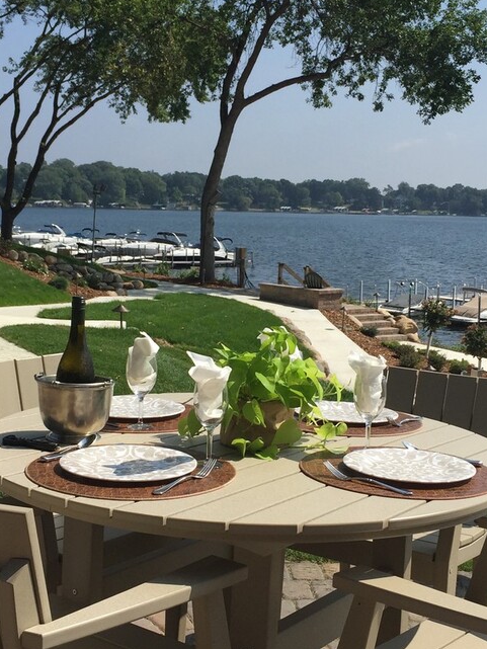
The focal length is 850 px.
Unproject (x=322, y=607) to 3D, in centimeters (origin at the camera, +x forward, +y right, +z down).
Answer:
(267, 25, 90)

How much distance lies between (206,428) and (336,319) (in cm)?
1434

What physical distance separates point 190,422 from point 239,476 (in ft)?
0.86

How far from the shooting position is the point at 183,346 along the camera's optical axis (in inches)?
427

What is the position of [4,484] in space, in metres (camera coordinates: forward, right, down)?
(2.34, -0.66, 0.44)

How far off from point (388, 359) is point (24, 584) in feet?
40.4

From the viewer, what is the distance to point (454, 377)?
12.6 feet

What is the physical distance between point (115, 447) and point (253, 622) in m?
0.67

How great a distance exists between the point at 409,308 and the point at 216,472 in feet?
85.4

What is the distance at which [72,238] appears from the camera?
4410cm

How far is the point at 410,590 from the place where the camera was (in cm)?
212

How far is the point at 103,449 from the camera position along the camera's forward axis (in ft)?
8.55

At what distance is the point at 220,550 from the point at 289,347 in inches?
26.8

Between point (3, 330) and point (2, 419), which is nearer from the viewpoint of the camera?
point (2, 419)

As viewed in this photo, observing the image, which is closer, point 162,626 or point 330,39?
point 162,626

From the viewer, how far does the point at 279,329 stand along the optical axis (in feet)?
9.05

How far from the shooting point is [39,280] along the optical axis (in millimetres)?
15821

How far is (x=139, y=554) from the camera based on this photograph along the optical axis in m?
3.03

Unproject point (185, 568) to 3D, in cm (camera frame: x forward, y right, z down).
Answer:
(220, -15, 64)

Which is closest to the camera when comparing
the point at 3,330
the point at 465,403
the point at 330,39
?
the point at 465,403

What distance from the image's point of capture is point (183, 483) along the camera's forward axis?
2.34 meters

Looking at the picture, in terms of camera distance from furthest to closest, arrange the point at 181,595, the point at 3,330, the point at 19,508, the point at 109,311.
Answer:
1. the point at 109,311
2. the point at 3,330
3. the point at 181,595
4. the point at 19,508

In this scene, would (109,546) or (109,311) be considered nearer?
(109,546)
